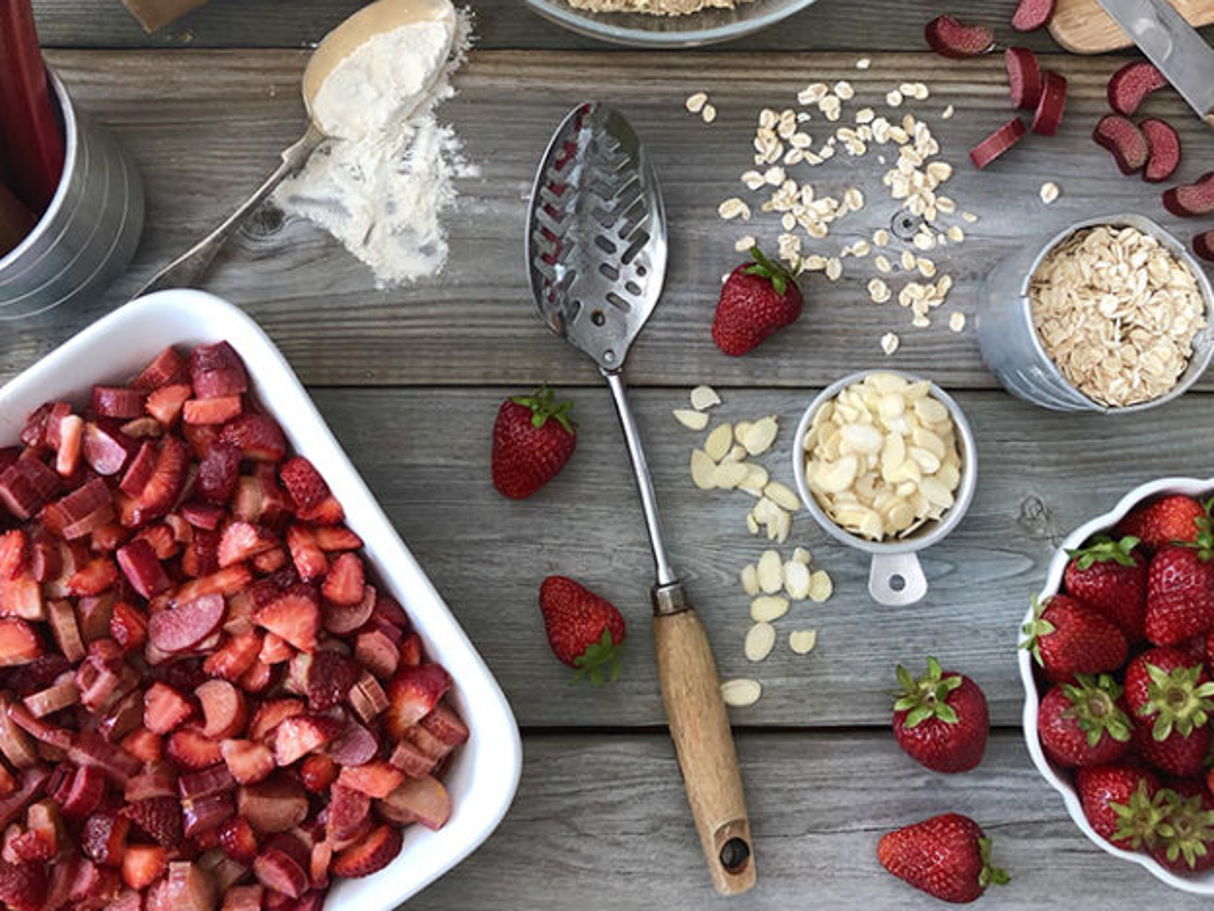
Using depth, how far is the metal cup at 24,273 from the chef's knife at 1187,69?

422 mm

